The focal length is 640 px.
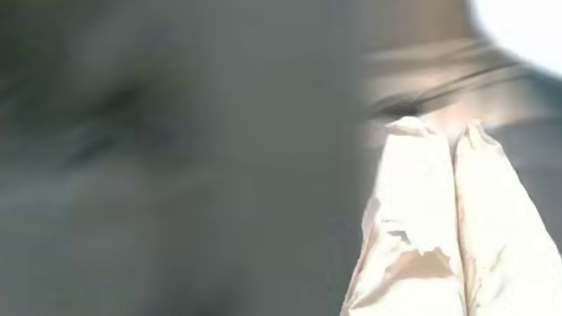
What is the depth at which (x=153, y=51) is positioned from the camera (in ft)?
1.41

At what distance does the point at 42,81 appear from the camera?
0.45 m

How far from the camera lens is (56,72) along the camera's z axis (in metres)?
0.45

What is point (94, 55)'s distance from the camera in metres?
0.44

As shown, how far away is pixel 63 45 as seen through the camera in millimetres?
438
